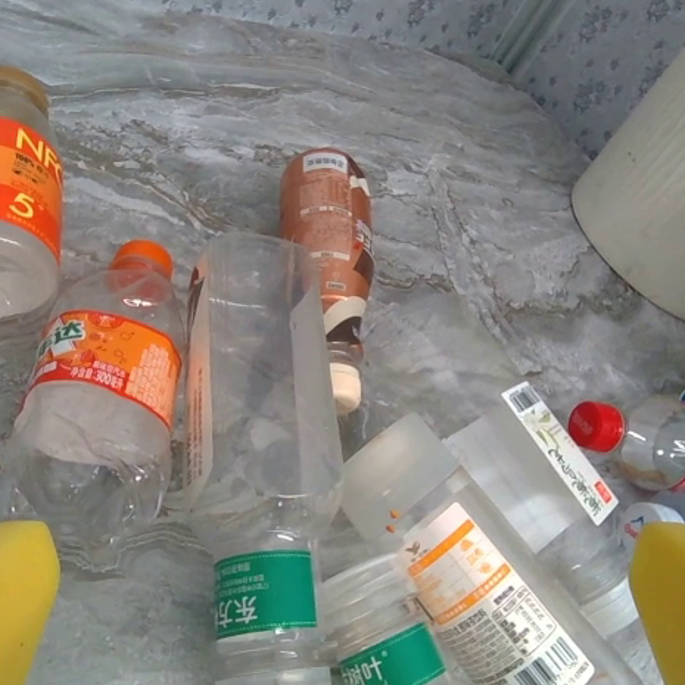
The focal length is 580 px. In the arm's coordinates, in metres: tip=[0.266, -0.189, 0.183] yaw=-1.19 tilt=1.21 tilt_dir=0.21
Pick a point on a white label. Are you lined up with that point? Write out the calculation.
White label: at (578, 473)
Where the gripper would land if lowered straight down: below the picture
Offset right in the picture ≈ 0.186 m
Offset up in the picture ≈ 0.113 m
Picture right, in the arm's axes = (cos(yaw), sin(yaw)) = (cos(-1.19), sin(-1.19)) = (0.372, -0.928)
Picture up, in the arm's axes = (-sin(yaw), cos(yaw)) = (0.928, 0.372)
Move = offset right * picture right + offset up * picture up = 0.186 * (0.372, -0.928) + 0.113 * (0.928, 0.372) = (0.174, -0.131) m
Goal = tip + move = (0.266, -0.189) + (0.174, -0.131) = (0.440, -0.320) m
Distance to move = sqrt(0.174^2 + (-0.131)^2) = 0.218 m
Lined up (within 0.02 m)? 0.218 >= 0.02, so no
